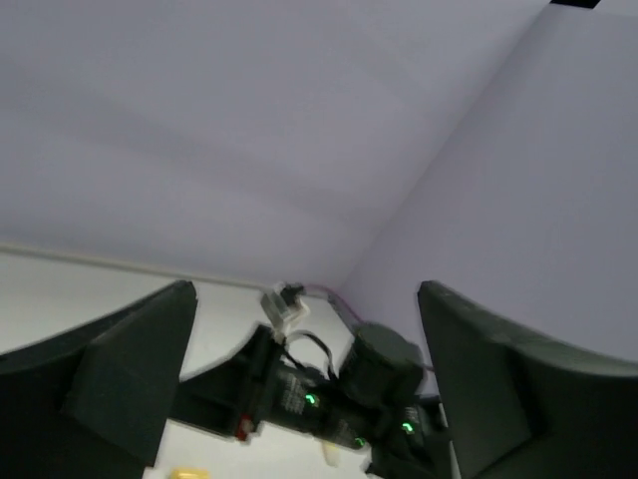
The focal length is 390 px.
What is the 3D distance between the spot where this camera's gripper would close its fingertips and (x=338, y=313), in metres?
0.963

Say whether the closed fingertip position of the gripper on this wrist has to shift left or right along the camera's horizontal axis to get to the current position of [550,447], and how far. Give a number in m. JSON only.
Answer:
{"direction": "right", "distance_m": 0.046}

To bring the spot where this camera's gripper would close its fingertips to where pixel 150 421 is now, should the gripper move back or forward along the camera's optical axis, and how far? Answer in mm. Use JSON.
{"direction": "back", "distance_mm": 40}

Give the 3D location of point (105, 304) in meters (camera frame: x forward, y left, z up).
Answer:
(0.636, 0.356, -0.098)

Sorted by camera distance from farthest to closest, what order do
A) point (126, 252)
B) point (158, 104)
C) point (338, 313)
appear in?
point (338, 313)
point (126, 252)
point (158, 104)

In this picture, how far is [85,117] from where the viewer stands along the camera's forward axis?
23.36 inches

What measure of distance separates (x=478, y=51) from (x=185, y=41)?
0.643m

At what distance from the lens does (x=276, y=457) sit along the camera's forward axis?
579mm

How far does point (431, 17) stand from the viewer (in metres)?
0.768

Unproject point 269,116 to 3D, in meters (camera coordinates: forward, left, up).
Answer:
(0.740, 0.099, 0.245)

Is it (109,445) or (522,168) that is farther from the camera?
(522,168)

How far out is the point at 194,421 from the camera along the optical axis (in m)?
0.323

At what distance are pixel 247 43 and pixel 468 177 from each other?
593 millimetres

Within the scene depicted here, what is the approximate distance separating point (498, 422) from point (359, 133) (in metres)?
0.835

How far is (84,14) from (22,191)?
0.292 metres

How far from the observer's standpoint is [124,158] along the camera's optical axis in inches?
25.98

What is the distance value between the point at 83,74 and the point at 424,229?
2.580 feet

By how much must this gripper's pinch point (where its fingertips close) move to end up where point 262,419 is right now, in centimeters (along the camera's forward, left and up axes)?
(18.0, 4.4, -13.2)

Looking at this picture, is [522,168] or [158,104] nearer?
[158,104]

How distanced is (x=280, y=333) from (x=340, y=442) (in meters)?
0.114

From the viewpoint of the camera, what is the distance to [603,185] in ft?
2.433

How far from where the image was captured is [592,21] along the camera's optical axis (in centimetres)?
81.0

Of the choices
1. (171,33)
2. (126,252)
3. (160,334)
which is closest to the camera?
(160,334)

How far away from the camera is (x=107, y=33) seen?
0.540m

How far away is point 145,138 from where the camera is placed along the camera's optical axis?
0.656 metres

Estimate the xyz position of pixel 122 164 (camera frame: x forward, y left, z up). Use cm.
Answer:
(66.4, 34.2, 13.9)

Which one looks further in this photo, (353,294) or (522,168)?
(353,294)
